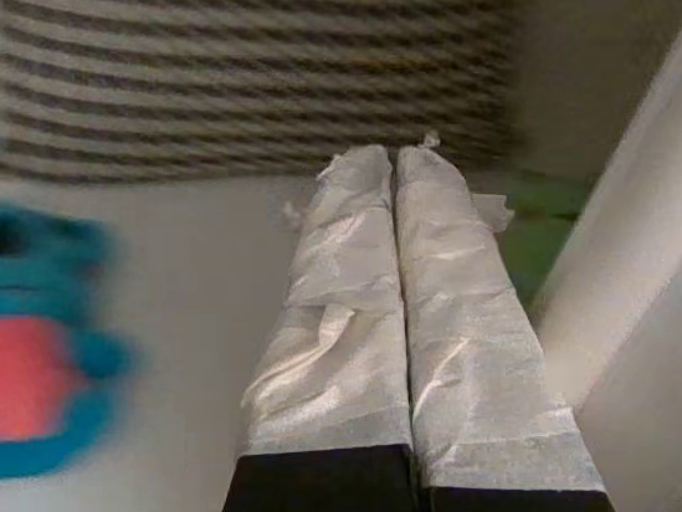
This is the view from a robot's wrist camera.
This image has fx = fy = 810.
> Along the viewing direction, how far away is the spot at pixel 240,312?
21.1 in
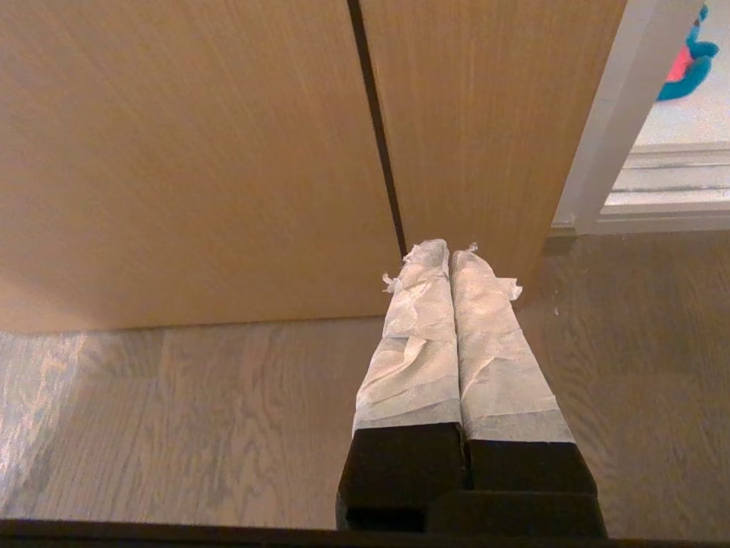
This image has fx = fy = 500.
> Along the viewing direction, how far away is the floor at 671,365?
25.7 in
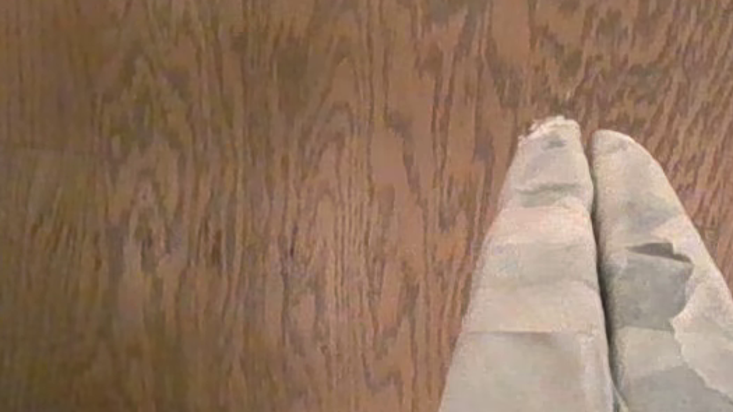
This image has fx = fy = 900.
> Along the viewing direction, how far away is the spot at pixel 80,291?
23.1 in
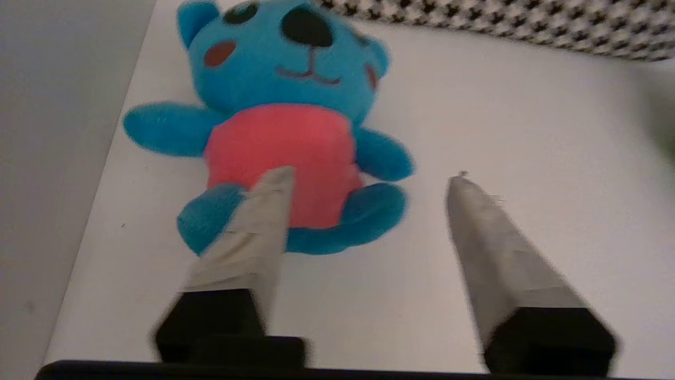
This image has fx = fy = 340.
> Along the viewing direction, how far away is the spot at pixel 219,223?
5.8 in
